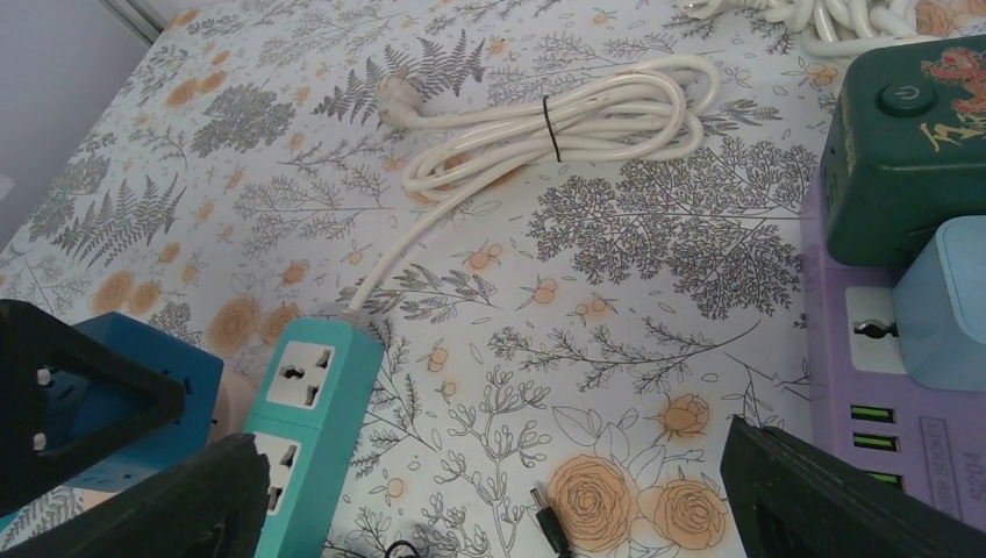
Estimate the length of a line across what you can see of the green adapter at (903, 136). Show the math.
Actual size ~ 7.6 cm
Endpoints: (903, 45), (903, 267)
Size in pixels = 267 - 45 = 222 px
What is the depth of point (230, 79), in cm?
49.6
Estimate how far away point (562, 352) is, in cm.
25.1
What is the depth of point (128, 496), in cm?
6.8
